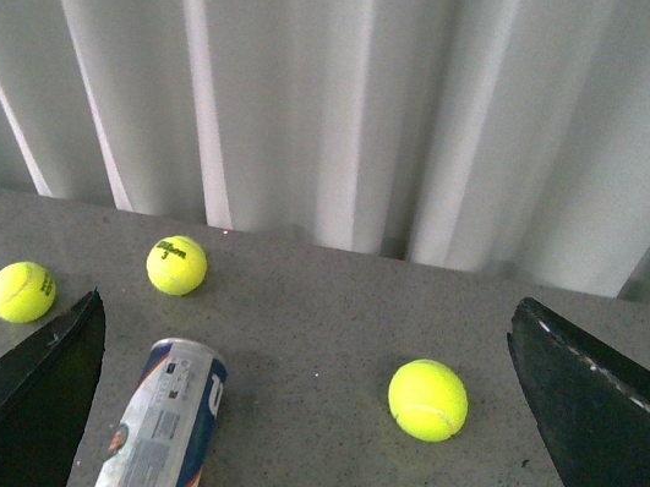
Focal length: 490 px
The three-part move needed to put the fingertips on the can is 3.2 in left, 10.8 in down and 6.5 in forward.
